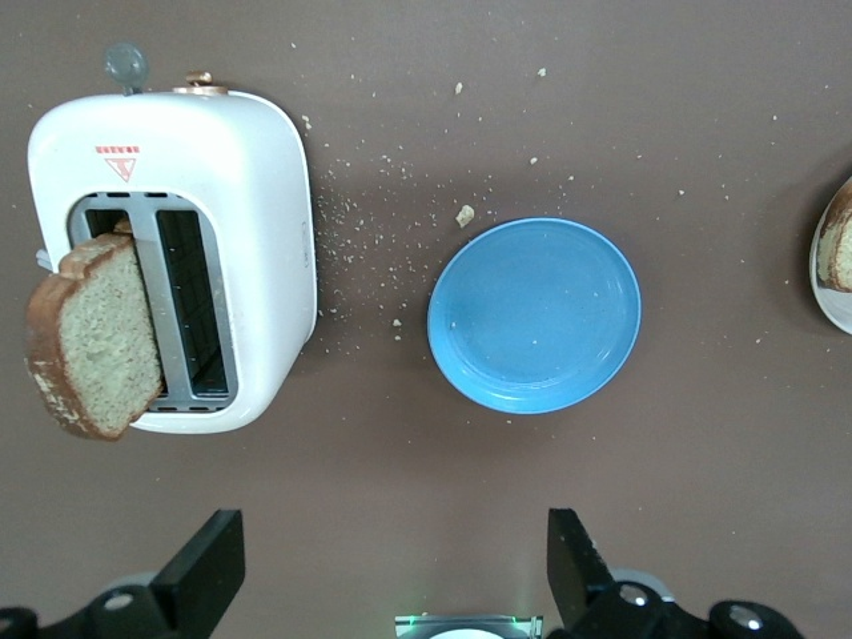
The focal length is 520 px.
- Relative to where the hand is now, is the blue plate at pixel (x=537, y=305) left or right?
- Right.
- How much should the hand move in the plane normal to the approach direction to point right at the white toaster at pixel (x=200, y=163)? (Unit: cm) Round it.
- It's 12 centimetres left and 14 centimetres up in the gripper's frame.
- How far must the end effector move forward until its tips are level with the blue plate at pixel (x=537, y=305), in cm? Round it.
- About 33 centimetres.
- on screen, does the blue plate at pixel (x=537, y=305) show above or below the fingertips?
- The blue plate at pixel (x=537, y=305) appears above the fingertips in the picture.
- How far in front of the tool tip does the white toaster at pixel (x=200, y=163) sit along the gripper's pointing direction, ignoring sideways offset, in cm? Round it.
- Still 14 centimetres.
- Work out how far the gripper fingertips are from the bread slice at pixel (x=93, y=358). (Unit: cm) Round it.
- About 21 centimetres.
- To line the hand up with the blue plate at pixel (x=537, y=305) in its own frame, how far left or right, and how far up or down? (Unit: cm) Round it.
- The sideways and vertical offset from the gripper's axis to the blue plate at pixel (x=537, y=305) is 11 centimetres right and 5 centimetres up.
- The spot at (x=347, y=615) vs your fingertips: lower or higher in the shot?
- In the shot, the spot at (x=347, y=615) appears lower than the fingertips.
